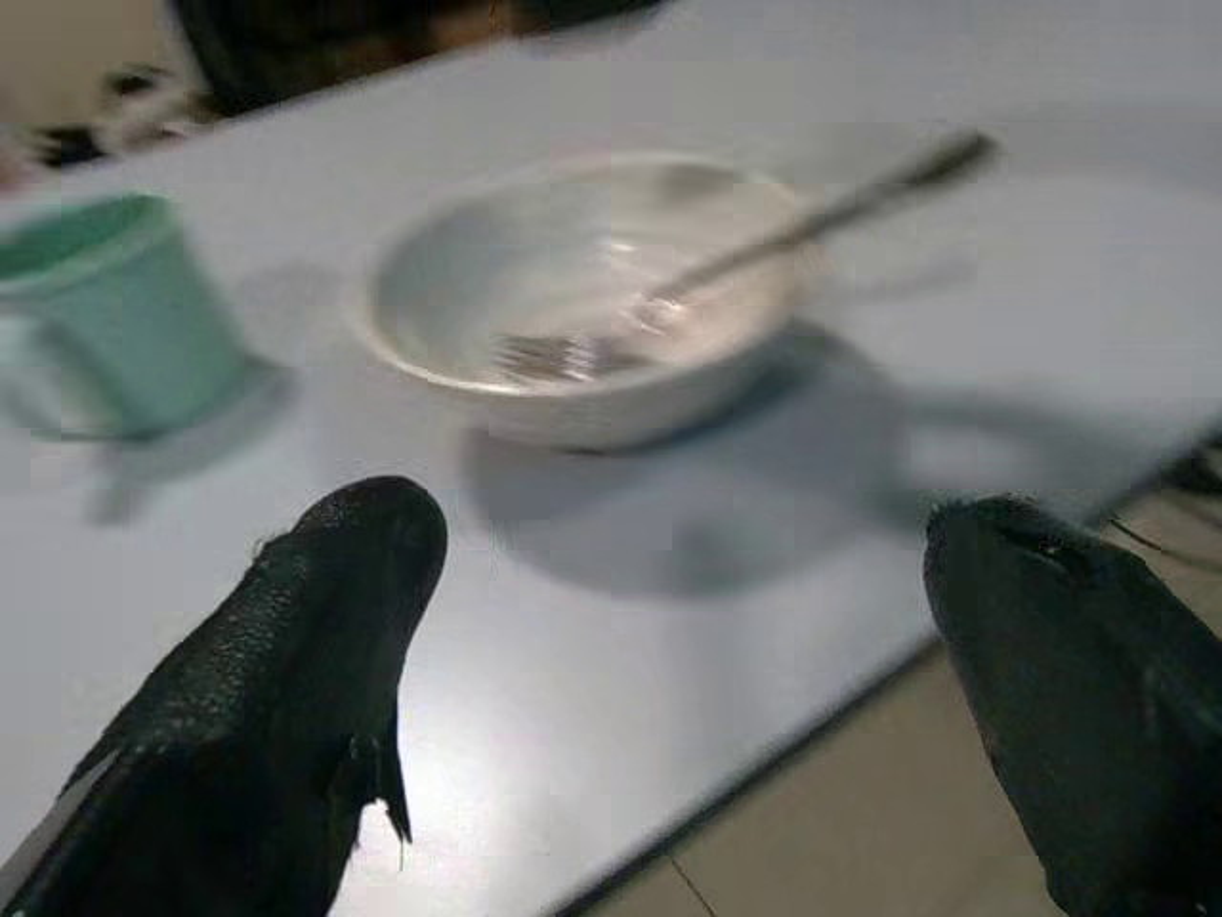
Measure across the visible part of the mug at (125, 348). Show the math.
True span ≈ 9.8 cm
Edge pixels: (125, 195), (125, 438)
Apparent span = 438 - 195 = 243 px
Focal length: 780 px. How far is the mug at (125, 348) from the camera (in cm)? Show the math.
Distance = focal length × true span / apparent span = 780 × 9.8 / 243 = 31.5 cm
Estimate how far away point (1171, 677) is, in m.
0.06
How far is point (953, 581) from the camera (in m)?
0.09
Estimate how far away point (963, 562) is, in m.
0.09
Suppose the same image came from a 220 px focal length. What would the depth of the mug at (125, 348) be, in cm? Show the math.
Distance = focal length × true span / apparent span = 220 × 9.8 / 243 = 8.9 cm
